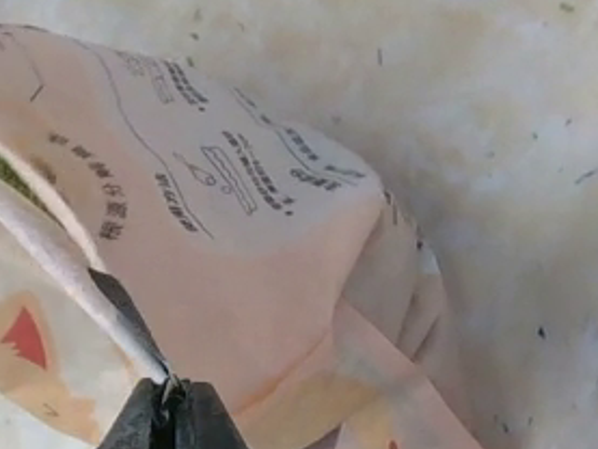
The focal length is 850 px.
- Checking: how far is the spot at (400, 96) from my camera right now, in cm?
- 35.0 centimeters
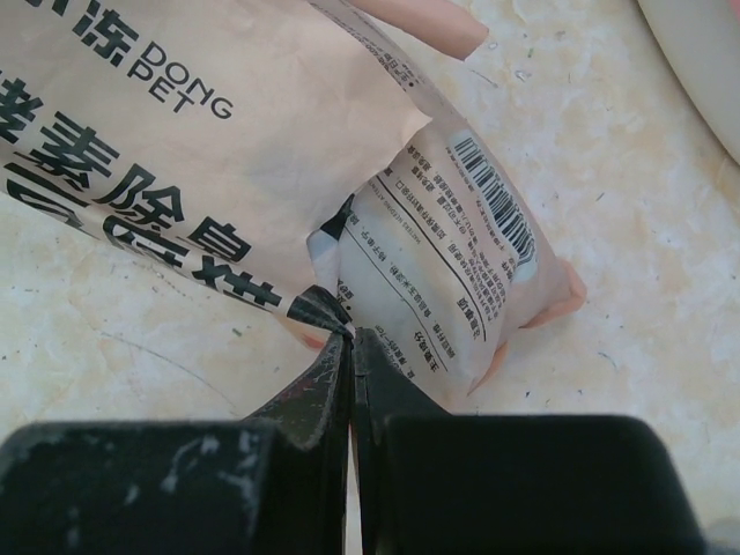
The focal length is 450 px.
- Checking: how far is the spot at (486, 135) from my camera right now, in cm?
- 27.4 centimeters
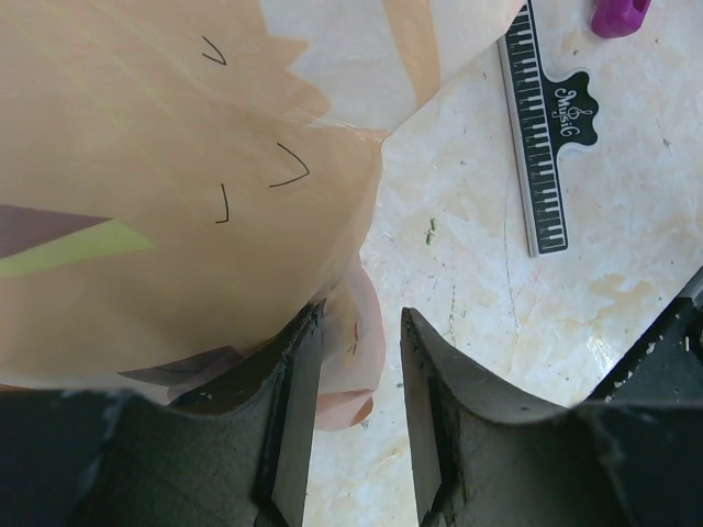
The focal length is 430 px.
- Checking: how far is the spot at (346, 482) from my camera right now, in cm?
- 20.0 centimeters
